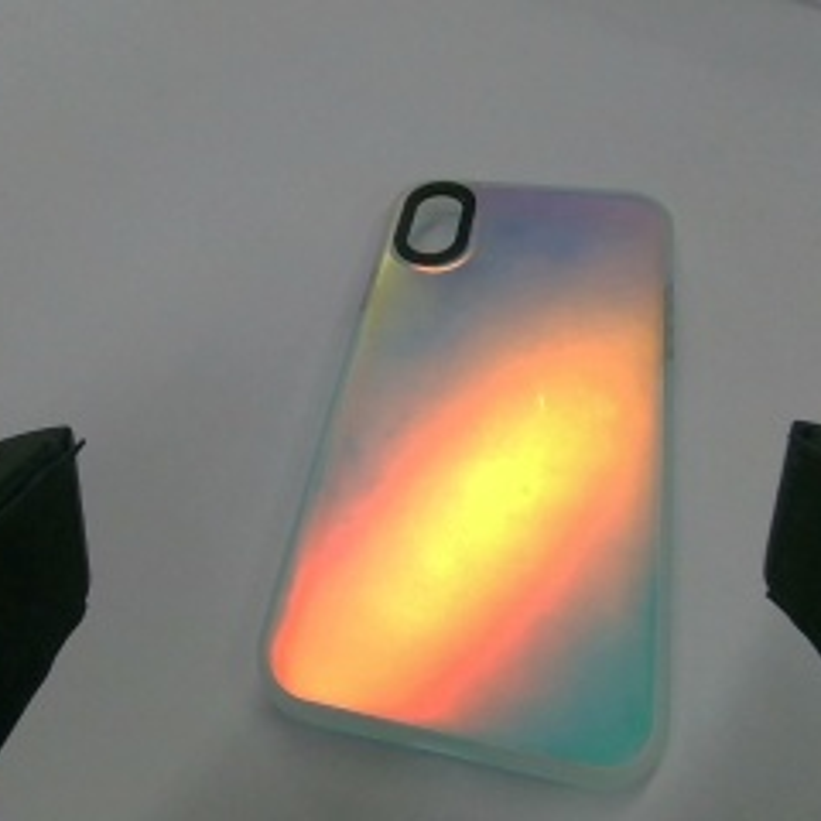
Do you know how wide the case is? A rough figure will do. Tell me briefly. Approximately 8 cm.
